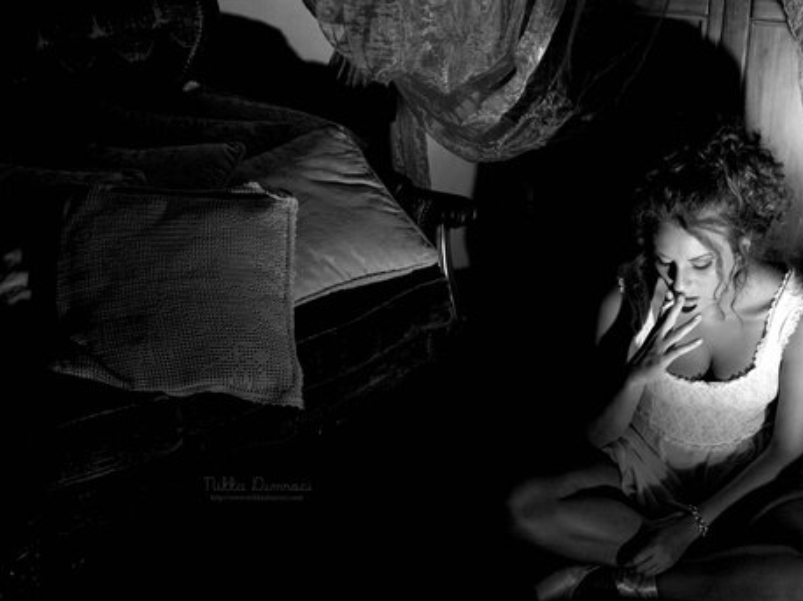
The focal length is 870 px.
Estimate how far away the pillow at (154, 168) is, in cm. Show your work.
Opposite edges: (88, 161), (241, 161)
True size ≈ 34.5 cm
Size in pixels = 241 − 88 = 153 px
Depth = focal length × true size ÷ size in pixels = 870 × 34.5 ÷ 153 = 196.2 cm
